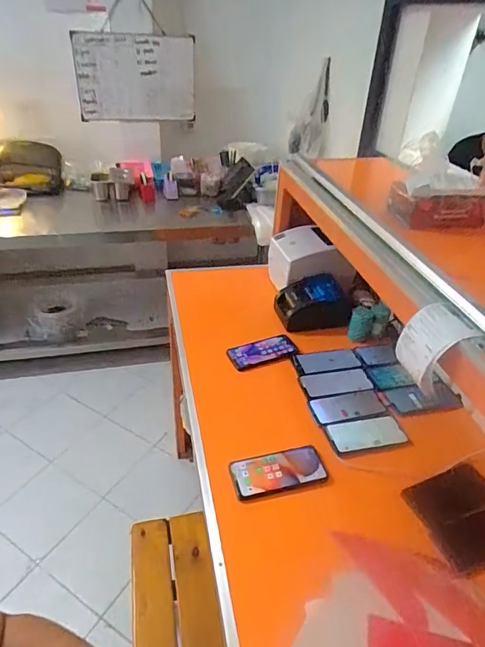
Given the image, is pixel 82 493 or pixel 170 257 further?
pixel 170 257

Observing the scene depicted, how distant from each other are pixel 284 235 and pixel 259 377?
0.672m

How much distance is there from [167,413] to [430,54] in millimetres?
1696

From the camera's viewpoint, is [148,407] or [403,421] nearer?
[403,421]

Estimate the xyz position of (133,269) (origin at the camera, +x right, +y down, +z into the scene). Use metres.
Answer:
(-0.661, -0.325, 2.684)

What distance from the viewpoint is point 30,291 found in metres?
2.474

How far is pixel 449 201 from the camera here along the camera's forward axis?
0.884 m

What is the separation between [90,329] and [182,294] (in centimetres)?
94.7

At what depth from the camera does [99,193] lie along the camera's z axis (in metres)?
2.189

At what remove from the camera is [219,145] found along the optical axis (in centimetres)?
258.0

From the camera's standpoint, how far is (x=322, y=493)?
1.043 meters

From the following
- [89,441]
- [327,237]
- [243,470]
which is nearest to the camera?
[243,470]

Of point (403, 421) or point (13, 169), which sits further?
point (13, 169)

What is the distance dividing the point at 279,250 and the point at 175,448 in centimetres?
101.8

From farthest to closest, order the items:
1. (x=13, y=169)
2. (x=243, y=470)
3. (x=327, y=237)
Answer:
(x=13, y=169) → (x=327, y=237) → (x=243, y=470)

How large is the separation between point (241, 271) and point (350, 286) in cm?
39.3

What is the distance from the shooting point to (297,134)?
1767mm

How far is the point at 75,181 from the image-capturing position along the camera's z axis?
2283mm

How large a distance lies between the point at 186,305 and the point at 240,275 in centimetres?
22.8

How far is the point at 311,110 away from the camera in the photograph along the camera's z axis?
182.2 cm

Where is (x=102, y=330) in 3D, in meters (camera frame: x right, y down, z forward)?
(-0.717, 0.035, 2.264)

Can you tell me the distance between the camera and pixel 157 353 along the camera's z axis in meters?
2.267

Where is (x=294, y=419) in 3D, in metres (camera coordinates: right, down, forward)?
(0.202, 0.374, 1.721)
